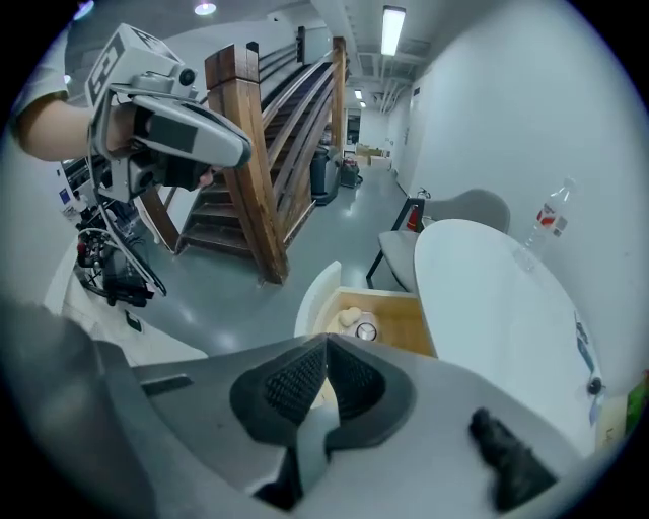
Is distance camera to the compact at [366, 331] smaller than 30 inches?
Yes.
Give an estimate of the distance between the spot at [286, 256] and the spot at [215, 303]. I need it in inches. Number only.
26.0
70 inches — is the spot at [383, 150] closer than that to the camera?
No.
